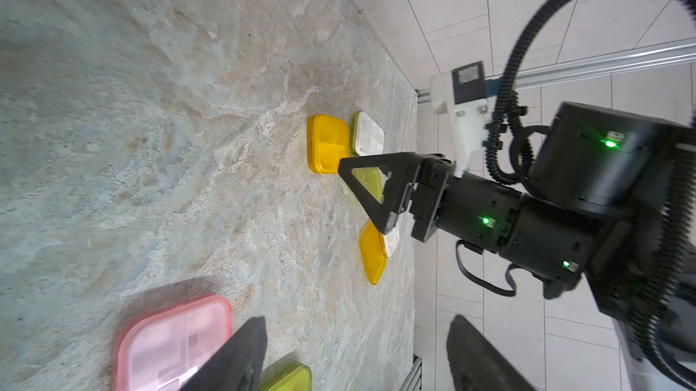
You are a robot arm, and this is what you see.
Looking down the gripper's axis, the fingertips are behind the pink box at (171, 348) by 4.8 cm.
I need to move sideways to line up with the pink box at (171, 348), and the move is 13.0 cm to the left.
